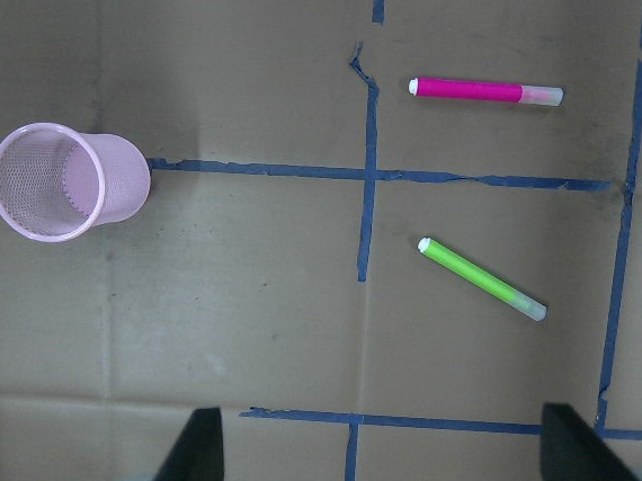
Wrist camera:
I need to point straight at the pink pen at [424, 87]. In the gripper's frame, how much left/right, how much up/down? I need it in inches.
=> Right: 2.4 in; up: 6.1 in.
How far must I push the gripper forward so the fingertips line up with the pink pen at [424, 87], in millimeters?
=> 315 mm.
